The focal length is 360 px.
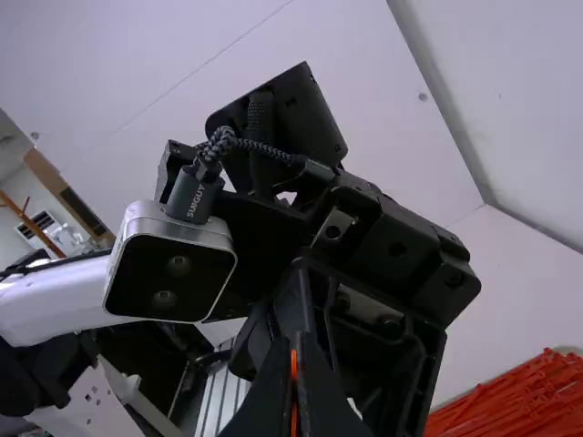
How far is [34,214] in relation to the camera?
171.64 inches

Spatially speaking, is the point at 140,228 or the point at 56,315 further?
the point at 56,315

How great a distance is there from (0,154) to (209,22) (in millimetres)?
4473

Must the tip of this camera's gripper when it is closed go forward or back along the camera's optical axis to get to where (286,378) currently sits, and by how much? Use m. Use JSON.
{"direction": "back", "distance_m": 0.025}

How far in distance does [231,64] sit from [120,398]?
3.177 ft

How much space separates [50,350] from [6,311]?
6.9 cm

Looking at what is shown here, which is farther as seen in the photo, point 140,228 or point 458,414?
point 458,414

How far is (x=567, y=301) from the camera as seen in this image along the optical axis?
536mm

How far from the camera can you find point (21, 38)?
68.0 cm

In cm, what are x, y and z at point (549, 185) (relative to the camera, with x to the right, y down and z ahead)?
(44.4, -6.5, 61.0)

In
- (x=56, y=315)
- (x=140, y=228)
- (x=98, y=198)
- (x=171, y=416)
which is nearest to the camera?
(x=140, y=228)

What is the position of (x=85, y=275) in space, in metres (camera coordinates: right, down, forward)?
(-0.157, 0.040, 0.268)

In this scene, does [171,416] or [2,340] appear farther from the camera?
[171,416]

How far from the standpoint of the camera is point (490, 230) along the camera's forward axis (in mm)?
770

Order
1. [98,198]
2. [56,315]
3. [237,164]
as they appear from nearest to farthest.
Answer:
[237,164] → [56,315] → [98,198]

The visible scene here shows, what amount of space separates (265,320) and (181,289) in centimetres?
3.6

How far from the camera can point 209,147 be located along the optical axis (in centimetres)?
12.8

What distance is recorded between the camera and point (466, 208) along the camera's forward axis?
33.55 inches

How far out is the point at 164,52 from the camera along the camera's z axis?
27.59 inches

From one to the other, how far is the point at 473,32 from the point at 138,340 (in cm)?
218.9

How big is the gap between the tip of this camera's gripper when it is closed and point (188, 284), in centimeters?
6.1

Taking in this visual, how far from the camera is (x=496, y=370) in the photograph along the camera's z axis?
1.668ft

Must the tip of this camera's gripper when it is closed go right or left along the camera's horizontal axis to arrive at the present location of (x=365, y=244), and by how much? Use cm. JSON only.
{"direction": "right", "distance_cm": 2.8}

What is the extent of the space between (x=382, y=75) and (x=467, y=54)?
175 millimetres

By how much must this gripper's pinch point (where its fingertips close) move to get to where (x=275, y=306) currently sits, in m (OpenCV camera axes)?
(-0.007, -0.002, 0.046)

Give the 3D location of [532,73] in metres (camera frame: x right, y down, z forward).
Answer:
(0.338, -0.211, 0.499)

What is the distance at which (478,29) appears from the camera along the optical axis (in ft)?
1.80
